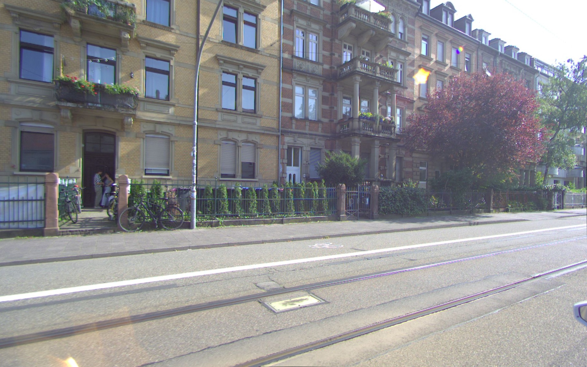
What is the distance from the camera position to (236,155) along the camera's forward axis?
1694 centimetres

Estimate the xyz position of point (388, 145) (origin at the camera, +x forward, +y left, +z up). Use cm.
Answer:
(2091, -644, 271)

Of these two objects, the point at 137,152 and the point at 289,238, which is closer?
the point at 289,238

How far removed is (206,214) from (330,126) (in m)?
12.2

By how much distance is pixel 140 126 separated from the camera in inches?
573

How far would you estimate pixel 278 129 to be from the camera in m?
18.4

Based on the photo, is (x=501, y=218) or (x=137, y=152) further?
(x=501, y=218)

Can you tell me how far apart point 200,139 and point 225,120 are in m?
1.71

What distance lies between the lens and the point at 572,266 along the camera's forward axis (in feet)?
19.4

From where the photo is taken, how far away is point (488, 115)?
57.1 feet

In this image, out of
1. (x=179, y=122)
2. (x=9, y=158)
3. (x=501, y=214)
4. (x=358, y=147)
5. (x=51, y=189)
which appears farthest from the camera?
(x=358, y=147)

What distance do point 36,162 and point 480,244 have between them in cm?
1685

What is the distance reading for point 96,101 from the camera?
12.8 meters

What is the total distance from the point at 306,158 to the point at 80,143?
12039 millimetres

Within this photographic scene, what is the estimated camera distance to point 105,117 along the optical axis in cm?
1378

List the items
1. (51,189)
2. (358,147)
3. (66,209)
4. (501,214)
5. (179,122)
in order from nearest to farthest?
(51,189)
(66,209)
(179,122)
(501,214)
(358,147)

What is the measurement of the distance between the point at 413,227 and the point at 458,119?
11530mm

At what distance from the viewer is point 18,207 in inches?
306

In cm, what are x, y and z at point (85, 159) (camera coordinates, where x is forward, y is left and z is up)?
(1458, 1020, 121)

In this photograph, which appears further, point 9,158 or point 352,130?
point 352,130

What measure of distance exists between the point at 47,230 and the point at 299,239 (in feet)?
22.2

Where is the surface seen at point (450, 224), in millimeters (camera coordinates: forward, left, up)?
(13219, -6796, -1629)

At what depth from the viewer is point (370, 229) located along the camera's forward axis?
35.4 feet
